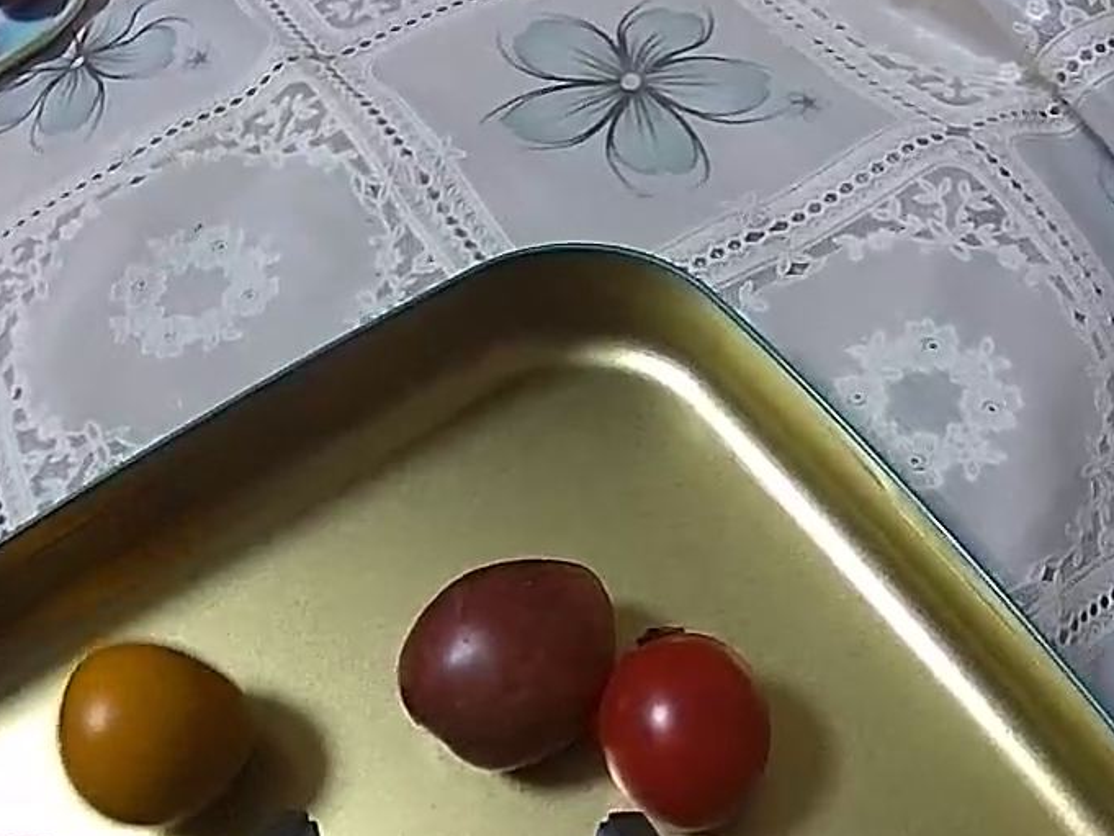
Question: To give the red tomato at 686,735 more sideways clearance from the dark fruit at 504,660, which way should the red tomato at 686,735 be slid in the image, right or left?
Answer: right

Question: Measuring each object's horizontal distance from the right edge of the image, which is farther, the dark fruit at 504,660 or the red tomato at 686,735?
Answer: the dark fruit

